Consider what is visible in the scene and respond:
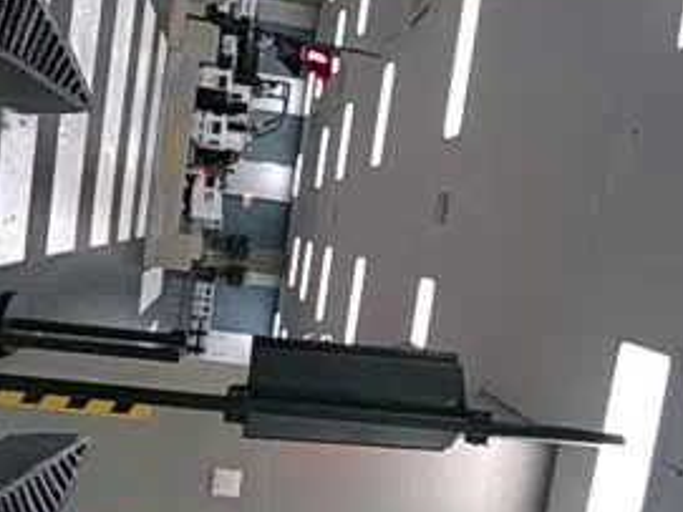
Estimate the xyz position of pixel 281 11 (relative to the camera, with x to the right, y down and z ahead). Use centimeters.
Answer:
(-115.6, -457.6, 1024.4)

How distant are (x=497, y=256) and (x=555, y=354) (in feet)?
2.874

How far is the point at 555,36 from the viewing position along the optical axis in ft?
10.458

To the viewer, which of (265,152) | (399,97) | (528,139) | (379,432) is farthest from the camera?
(265,152)

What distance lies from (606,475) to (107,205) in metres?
3.649

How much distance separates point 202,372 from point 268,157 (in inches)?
338.09

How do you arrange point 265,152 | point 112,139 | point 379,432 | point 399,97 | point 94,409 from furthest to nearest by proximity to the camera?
point 265,152, point 399,97, point 112,139, point 94,409, point 379,432

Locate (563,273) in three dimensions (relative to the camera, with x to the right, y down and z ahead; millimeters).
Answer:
(1090, 90, 2812)

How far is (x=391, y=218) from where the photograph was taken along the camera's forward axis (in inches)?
226.61

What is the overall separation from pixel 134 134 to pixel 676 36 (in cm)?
401.5

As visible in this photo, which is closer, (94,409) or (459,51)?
(94,409)

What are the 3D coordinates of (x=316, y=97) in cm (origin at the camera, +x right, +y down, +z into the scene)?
(-51.9, -307.7, 1066.4)

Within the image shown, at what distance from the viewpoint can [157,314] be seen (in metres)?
7.469

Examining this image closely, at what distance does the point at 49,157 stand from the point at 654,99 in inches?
112.08

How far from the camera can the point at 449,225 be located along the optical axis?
4.292 m

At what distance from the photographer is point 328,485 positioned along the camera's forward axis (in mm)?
2399

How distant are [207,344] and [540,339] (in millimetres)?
8614

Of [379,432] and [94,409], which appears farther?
[94,409]

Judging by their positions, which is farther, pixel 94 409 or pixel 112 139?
pixel 112 139

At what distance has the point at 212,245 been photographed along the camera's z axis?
34.438 ft

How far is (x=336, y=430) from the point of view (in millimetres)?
1699

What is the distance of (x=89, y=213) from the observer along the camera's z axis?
3602 mm

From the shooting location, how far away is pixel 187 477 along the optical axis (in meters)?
2.287
